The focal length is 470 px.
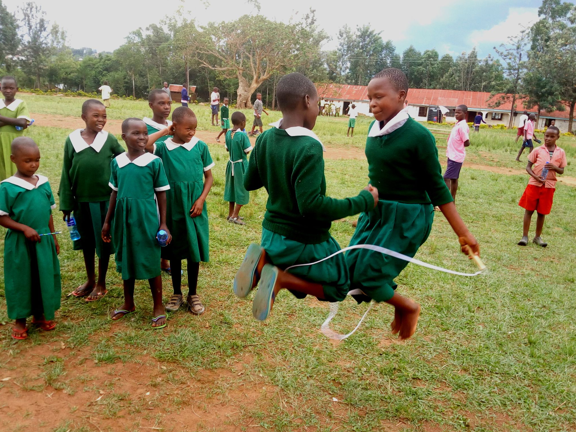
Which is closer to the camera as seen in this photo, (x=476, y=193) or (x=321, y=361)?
(x=321, y=361)

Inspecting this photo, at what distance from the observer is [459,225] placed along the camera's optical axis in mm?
3001

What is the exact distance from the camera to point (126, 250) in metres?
3.93

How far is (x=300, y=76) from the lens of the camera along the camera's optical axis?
2.67 meters

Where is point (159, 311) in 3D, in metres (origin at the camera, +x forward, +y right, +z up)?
(4.21, -1.16, -0.87)

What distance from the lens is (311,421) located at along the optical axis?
310 centimetres

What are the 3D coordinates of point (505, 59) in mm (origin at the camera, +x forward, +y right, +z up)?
(45921, 21068, 15170)

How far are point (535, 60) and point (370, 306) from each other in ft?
159

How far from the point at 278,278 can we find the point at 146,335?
1726 mm

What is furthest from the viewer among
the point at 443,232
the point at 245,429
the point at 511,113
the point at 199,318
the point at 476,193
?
the point at 511,113

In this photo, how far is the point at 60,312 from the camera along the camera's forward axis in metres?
4.26

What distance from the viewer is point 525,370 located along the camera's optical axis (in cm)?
381

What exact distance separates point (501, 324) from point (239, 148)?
4547 mm

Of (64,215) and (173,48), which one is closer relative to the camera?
(64,215)

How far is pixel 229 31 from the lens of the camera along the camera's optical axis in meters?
42.4

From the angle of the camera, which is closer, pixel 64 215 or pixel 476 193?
pixel 64 215

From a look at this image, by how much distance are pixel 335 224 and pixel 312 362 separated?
4.07 meters

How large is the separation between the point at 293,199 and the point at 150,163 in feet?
5.66

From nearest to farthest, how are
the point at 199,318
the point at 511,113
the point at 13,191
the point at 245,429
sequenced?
the point at 245,429
the point at 13,191
the point at 199,318
the point at 511,113

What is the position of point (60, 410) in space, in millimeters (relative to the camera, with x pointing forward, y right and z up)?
(2994, -1469, -1254)

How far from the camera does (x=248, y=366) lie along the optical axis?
3.64 m

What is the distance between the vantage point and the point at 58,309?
159 inches

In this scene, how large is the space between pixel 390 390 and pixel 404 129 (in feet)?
6.27
